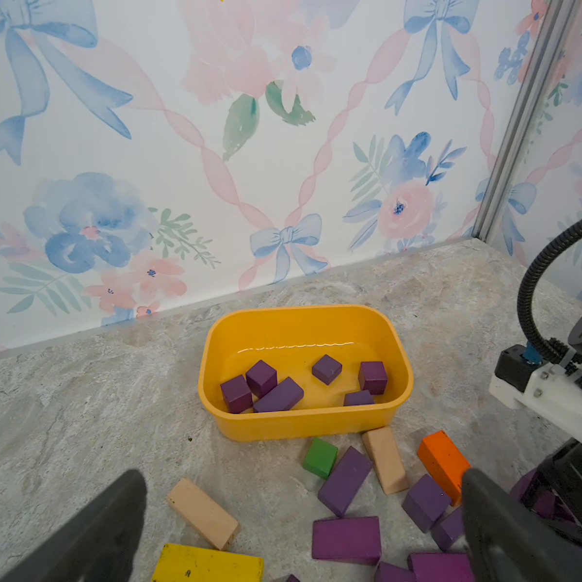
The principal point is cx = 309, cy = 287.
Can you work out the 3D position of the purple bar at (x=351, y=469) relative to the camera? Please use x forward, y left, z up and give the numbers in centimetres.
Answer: [34.2, -4.9, -17.1]
